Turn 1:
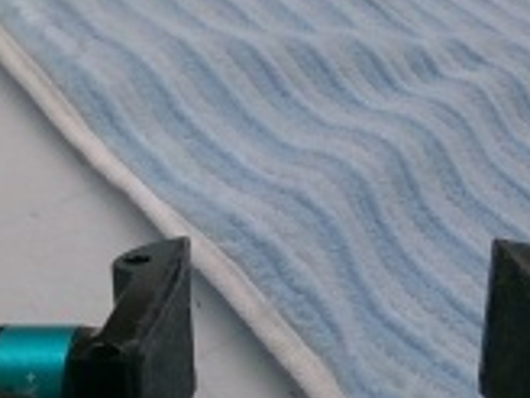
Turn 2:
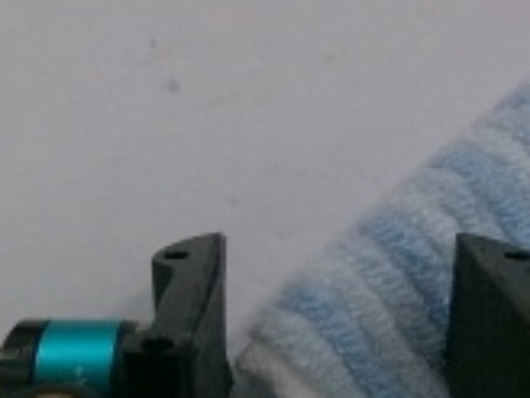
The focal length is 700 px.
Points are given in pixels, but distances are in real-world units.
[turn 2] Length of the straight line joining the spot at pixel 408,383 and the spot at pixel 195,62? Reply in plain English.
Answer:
Best guess: 8.3 centimeters.
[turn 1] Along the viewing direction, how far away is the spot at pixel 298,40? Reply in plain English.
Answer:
I'd estimate 25.8 centimeters.
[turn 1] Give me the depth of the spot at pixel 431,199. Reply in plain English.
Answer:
21.2 centimeters.
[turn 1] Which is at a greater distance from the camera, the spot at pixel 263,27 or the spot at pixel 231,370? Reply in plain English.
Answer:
I think the spot at pixel 263,27.
